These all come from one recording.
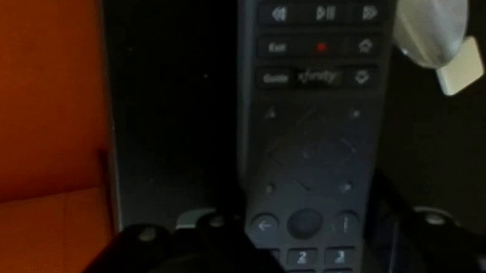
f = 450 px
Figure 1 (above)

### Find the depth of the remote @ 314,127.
Approx. 0.137 m

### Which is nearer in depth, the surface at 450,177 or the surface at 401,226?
The surface at 401,226

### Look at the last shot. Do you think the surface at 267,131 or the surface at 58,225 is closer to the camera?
The surface at 267,131

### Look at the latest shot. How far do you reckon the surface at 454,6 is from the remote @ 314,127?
Approx. 0.078 m

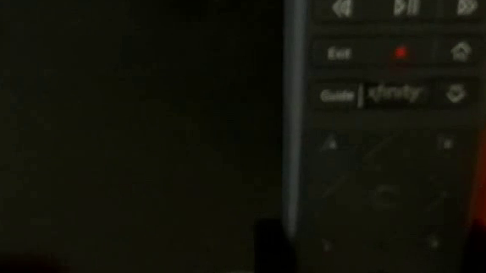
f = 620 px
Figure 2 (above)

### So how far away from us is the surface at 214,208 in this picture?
Approx. 0.270 m

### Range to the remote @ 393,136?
Approx. 0.144 m

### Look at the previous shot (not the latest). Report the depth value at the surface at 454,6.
Approx. 0.170 m

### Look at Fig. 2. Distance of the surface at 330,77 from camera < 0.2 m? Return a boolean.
True

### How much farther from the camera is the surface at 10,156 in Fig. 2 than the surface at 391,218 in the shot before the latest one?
0.110 m

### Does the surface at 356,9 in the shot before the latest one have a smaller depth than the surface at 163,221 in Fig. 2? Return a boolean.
True

